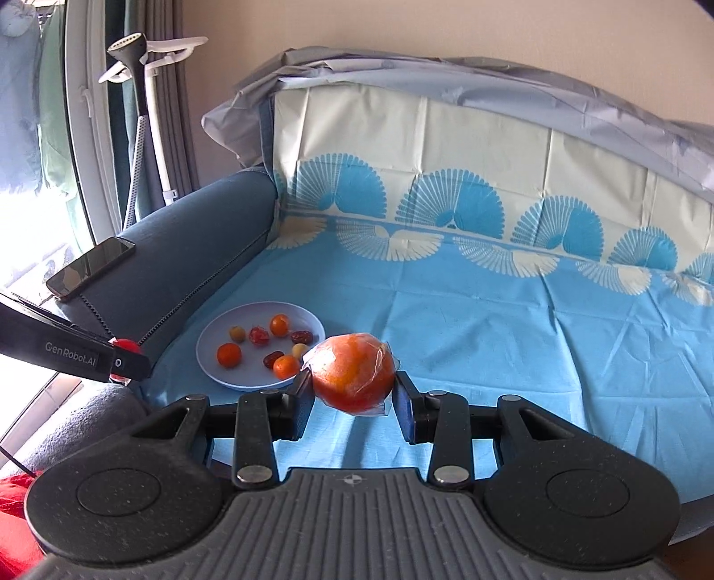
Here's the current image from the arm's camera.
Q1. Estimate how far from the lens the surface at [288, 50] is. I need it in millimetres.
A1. 735 mm

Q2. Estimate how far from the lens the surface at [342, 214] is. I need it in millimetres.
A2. 855 mm

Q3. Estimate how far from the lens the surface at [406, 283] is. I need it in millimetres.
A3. 665 mm

